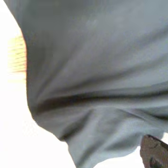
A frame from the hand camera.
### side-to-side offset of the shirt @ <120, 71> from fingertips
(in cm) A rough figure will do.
Right: 7 centimetres

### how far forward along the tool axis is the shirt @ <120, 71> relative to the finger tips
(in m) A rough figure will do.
About 0.12 metres

